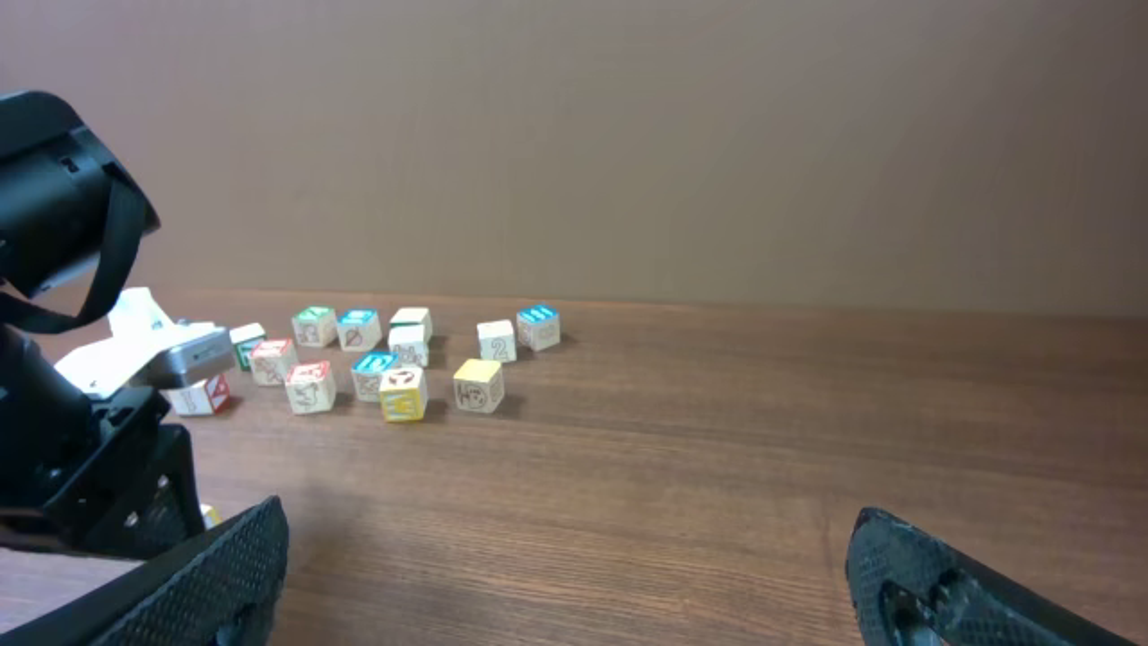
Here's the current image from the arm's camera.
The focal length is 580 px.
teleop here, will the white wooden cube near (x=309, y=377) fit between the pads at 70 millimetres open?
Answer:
yep
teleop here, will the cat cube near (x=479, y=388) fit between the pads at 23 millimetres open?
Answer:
nope
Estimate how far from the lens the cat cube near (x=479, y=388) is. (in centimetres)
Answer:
about 44.8 centimetres
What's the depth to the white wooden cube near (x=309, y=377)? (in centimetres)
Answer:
about 46.1 centimetres
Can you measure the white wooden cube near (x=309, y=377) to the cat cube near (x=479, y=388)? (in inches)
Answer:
about 5.5 inches
